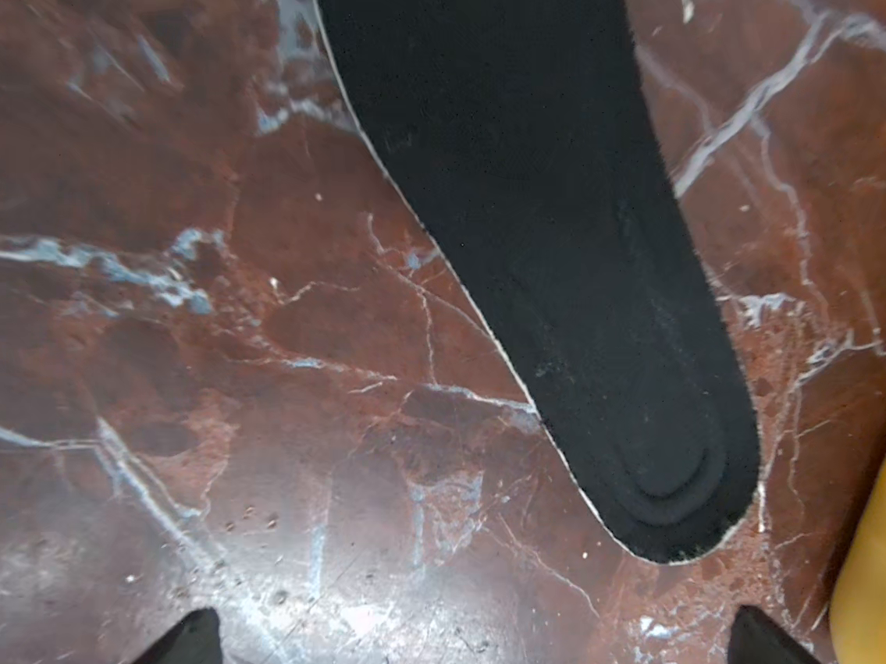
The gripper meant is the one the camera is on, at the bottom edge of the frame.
Query: How far is it from the fingertips to the black insole at (x=543, y=197), in millimeters? Roughly is fine.
Result: 102 mm
